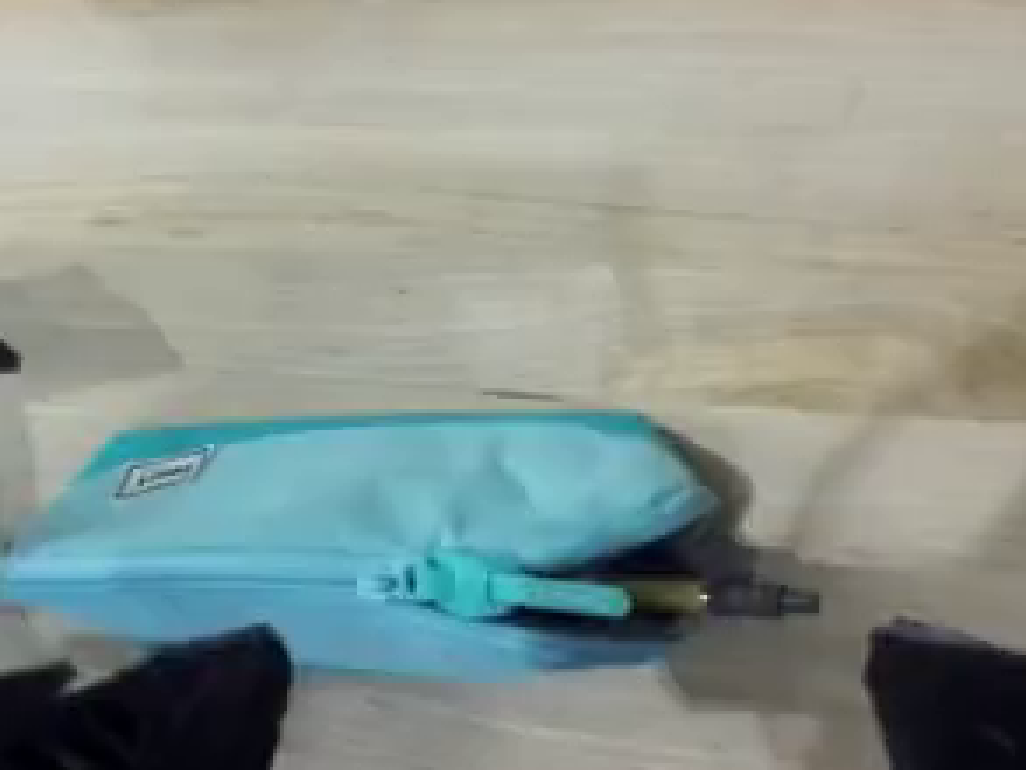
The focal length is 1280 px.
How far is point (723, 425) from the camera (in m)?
0.426
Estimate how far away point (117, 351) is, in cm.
48.4
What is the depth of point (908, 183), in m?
0.407
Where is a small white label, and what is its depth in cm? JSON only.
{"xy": [176, 467], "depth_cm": 42.4}
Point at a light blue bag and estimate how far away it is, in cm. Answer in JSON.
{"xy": [400, 533], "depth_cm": 36.8}
